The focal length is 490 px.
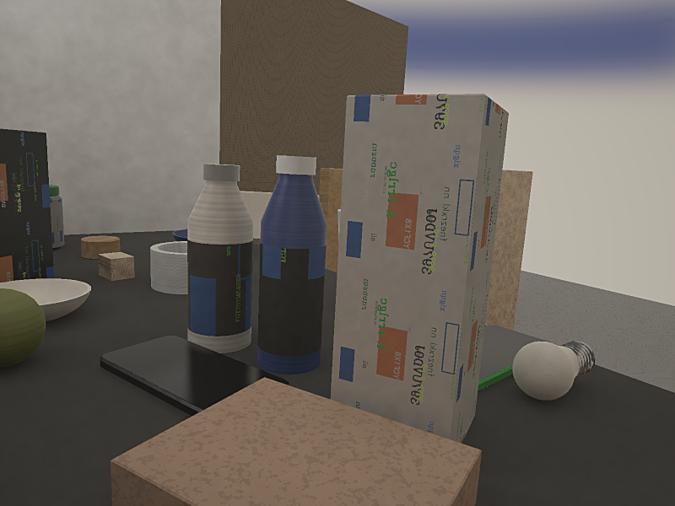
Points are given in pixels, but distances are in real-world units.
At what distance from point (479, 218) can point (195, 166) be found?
0.903m

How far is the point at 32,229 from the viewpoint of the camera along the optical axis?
1.835 ft

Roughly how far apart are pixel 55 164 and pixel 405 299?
0.869 m

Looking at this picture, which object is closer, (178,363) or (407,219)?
(407,219)

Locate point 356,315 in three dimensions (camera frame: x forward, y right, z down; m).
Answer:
(0.274, 0.011, 0.035)

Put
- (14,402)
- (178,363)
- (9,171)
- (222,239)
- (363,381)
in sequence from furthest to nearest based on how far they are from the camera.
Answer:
1. (9,171)
2. (222,239)
3. (178,363)
4. (14,402)
5. (363,381)

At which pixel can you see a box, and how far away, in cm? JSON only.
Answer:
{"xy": [416, 255], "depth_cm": 25.3}

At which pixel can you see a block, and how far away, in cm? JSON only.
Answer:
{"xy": [116, 266], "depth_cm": 62.4}

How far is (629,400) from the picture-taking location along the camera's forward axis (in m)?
0.367

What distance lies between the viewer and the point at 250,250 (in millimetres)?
417

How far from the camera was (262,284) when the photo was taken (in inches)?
14.84

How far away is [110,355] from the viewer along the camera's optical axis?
37.7 centimetres

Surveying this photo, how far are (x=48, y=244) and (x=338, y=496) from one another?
527 millimetres

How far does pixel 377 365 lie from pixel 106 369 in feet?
0.714

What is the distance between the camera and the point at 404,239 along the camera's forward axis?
10.04 inches

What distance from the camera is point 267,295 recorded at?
37.3 cm

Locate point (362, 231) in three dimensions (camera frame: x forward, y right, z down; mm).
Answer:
(265, 13, -12)

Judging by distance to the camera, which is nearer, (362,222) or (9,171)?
(362,222)

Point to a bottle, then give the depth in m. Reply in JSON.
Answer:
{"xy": [220, 263], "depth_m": 0.399}

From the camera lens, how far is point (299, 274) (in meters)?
0.366
